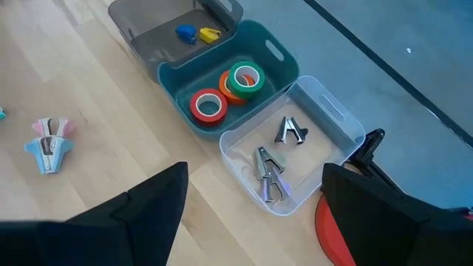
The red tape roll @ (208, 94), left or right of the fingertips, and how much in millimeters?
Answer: Left by 58 mm
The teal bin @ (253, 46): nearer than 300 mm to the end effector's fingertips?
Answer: No
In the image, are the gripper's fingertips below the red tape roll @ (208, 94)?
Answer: Yes
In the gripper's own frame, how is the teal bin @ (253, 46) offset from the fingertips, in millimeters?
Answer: Right by 23 mm, up by 48 mm, forward by 377 mm
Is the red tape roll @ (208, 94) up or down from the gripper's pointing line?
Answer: Down
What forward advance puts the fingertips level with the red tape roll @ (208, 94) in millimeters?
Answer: 311 mm
